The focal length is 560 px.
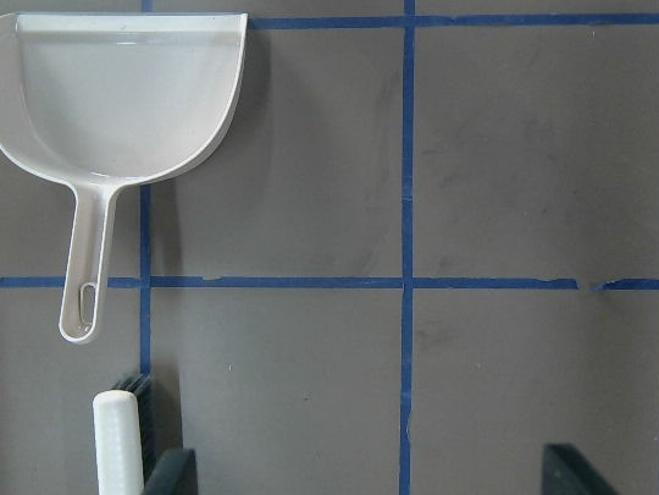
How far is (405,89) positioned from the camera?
0.513m

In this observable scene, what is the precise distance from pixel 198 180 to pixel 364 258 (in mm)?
170

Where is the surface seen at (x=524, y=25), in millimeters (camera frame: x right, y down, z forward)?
(175, -200, 507)

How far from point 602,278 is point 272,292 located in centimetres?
30.0

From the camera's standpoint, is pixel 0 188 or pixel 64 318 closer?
pixel 64 318

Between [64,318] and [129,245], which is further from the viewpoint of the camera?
[129,245]

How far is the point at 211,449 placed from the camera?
530mm

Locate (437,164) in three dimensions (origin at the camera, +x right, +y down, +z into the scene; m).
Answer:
(0.098, -0.075, 0.513)

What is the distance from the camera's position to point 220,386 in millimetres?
528

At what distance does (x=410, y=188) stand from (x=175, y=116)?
227 mm

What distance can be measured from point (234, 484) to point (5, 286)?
11.27 inches

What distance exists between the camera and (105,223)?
46.0cm

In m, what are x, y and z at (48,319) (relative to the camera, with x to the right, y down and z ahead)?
(-0.265, 0.068, 0.531)

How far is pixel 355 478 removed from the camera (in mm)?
525

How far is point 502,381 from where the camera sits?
0.517 m

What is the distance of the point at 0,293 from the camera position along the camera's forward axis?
53.2cm

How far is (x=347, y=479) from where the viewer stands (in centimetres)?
52.5

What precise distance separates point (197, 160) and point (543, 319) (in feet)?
1.122

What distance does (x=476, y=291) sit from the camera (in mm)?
515

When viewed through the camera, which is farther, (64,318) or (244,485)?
(244,485)

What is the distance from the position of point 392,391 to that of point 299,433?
0.095 metres
